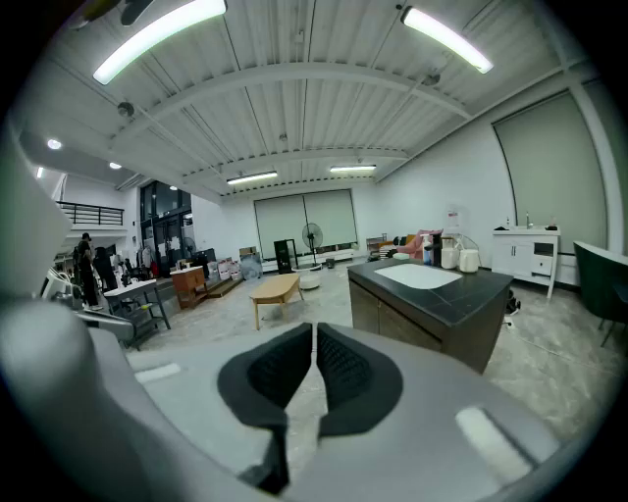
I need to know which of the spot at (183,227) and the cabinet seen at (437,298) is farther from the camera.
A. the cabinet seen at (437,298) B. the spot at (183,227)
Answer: B
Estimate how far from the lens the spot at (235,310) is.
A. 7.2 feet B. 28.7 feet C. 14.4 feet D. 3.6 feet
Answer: A
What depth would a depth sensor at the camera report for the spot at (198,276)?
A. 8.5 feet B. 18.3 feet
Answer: A
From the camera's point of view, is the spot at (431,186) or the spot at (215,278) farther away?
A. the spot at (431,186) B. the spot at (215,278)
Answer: B
